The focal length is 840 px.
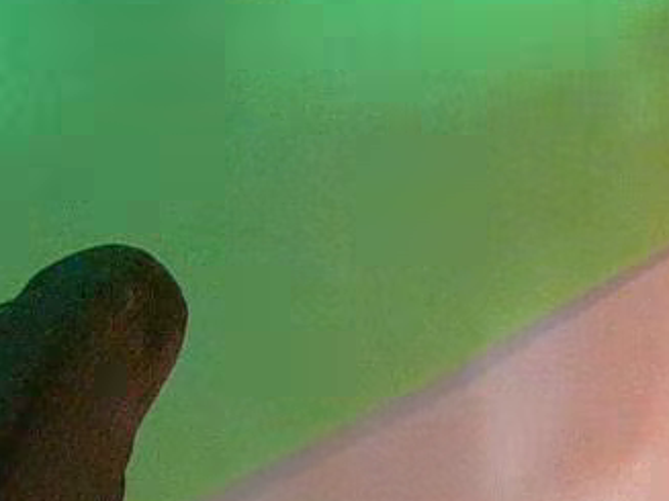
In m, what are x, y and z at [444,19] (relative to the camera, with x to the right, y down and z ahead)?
(0.037, -0.078, 0.277)

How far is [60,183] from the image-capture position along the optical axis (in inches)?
9.25

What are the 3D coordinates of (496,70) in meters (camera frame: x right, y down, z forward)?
(0.059, -0.066, 0.301)

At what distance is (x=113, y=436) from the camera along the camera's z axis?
8.4cm

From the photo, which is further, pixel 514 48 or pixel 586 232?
pixel 586 232

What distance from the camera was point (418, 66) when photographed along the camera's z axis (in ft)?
0.922

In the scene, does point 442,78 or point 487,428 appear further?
point 487,428

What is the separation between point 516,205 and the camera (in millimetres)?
345

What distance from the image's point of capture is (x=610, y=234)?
0.393 meters

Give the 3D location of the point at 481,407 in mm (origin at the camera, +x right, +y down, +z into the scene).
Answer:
(72, 77, 406)

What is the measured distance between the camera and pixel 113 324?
0.270ft

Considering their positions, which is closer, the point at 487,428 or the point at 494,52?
the point at 494,52

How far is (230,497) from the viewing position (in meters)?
0.336

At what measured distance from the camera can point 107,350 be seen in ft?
0.265

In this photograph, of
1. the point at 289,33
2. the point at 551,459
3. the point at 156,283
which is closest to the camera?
the point at 156,283

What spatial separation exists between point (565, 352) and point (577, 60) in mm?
164

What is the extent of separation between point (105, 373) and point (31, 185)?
16.5 centimetres

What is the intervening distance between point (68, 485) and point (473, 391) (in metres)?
0.336

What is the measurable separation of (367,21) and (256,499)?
0.654ft

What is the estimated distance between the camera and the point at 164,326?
0.317 feet

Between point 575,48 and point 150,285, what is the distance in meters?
0.265

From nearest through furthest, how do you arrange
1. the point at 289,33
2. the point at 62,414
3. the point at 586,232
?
the point at 62,414
the point at 289,33
the point at 586,232

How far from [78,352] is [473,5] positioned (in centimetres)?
23.6
